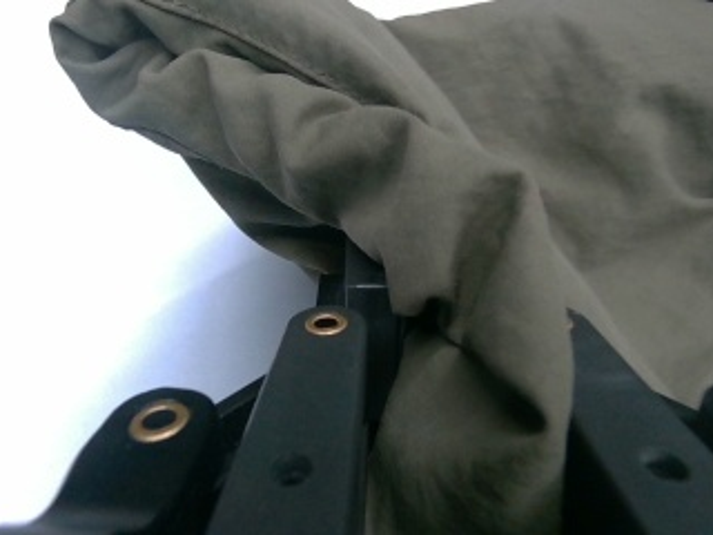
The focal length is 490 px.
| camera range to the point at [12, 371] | 157 millimeters |
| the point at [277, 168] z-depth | 95 millimeters |
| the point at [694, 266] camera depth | 166 millimeters |
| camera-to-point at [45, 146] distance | 198 millimeters |
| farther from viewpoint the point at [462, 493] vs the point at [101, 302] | the point at [101, 302] |
